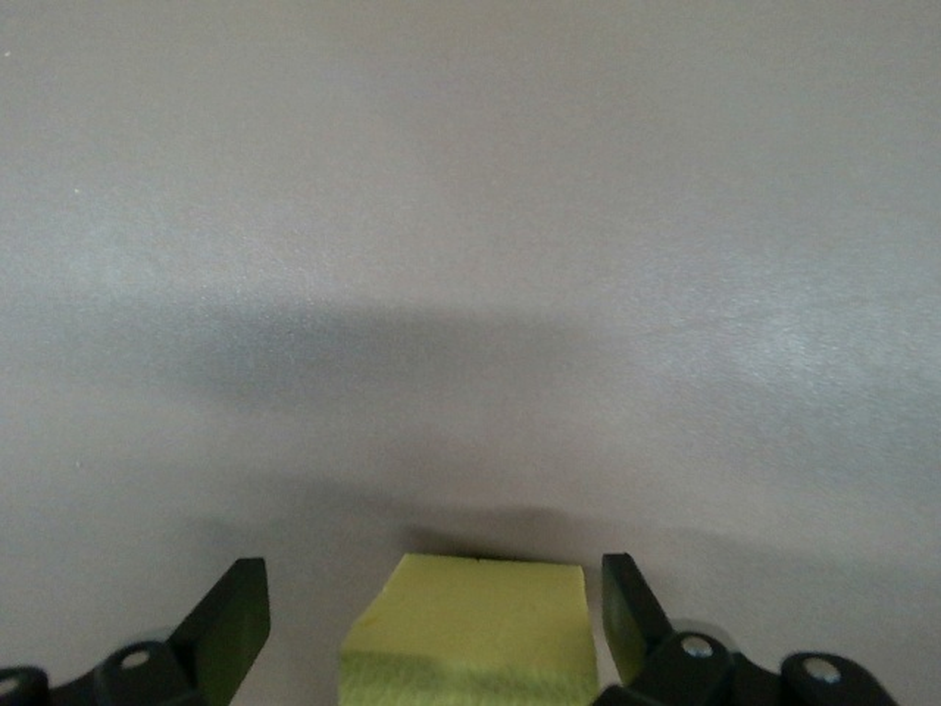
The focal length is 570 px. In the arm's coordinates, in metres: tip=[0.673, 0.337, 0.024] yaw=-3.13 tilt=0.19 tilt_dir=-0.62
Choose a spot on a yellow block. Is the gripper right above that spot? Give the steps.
Yellow block: at (480, 624)
Spot straight below the gripper: (454, 532)
Offset right in the picture ~ 0.015 m
Offset up in the picture ~ -0.009 m
Picture right, in the arm's axes = (cos(yaw), sin(yaw)) = (cos(-3.13), sin(-3.13)) = (-1.000, -0.012)
Picture up, in the arm's axes = (-sin(yaw), cos(yaw)) = (0.012, -1.000)
Move = offset right * picture right + offset up * picture up = 0.015 * (-1.000, -0.012) + (-0.009) * (0.012, -1.000) = (-0.015, 0.009) m
Target = tip + move = (0.673, 0.337) + (-0.015, 0.009) = (0.658, 0.346) m
Length of the move = sqrt((-0.015)**2 + 0.009**2) = 0.017 m
Lined up (within 0.02 m)? 0.017 < 0.02, so yes
